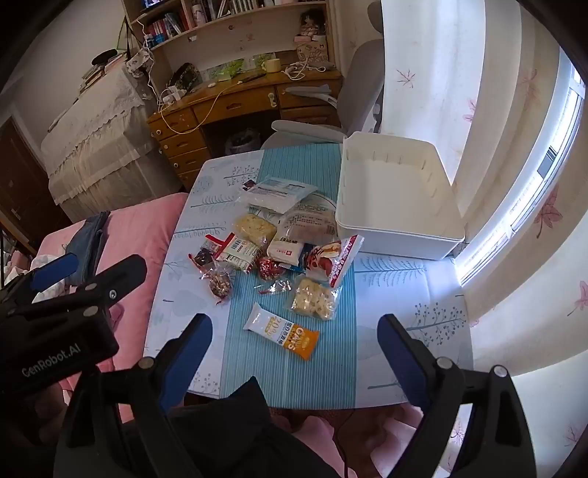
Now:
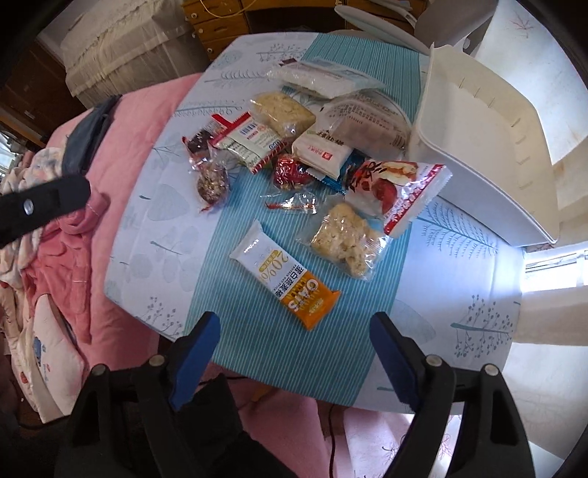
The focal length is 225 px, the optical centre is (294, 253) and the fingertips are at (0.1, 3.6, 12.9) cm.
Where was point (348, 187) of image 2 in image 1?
[306, 268]
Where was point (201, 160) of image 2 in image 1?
[209, 270]
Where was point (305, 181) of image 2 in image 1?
[280, 272]
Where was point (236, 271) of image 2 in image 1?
[250, 336]
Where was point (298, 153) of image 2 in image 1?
[271, 255]
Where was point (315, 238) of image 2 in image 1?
[294, 303]
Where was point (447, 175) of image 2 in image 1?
[360, 240]
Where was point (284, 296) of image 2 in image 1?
[284, 342]
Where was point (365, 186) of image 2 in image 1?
[314, 264]
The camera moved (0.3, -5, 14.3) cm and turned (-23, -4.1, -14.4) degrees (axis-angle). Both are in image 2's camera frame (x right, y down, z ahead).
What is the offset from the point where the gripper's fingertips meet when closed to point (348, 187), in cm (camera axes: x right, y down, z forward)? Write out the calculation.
Same point in image 1: (306, 268)
Lens distortion: too large to triangulate
Estimated depth ≈ 23.1 cm
Right of the camera ≈ 5.9 cm
Down from the camera ≈ -7.1 cm
Offset = (right, down, depth) - fingertips = (5.9, -7.1, 23.1) - (0.1, 3.6, 12.9) = (5.8, -10.7, 10.2) cm
Between the fingers? no
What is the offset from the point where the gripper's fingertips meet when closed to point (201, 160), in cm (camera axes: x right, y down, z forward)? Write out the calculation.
Same point in image 1: (209, 270)
Lens distortion: too large to triangulate
Estimated depth ≈ 27.0 cm
Right of the camera ≈ -12.7 cm
Down from the camera ≈ -12.7 cm
Offset = (right, down, depth) - fingertips = (-12.7, -12.7, 27.0) - (0.1, 3.6, 12.9) = (-12.8, -16.3, 14.1) cm
Between the fingers? no
